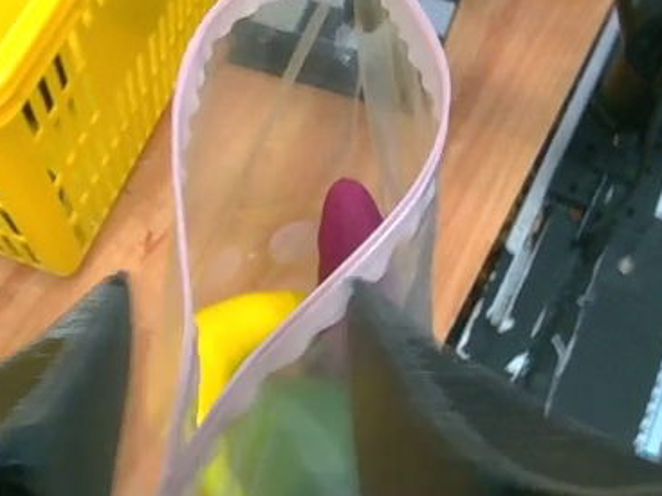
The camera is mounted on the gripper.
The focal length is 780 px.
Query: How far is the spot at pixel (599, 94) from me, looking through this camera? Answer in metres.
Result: The depth is 0.588m.
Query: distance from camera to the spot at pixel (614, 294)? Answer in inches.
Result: Close to 20.9in.
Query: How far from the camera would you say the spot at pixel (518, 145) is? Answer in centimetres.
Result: 58.7cm from the camera.
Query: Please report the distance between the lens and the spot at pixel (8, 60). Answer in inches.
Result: Estimated at 11.5in.
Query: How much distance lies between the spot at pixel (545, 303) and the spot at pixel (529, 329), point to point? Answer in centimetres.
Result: Estimated: 2.2cm.
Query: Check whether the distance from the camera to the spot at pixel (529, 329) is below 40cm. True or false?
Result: false
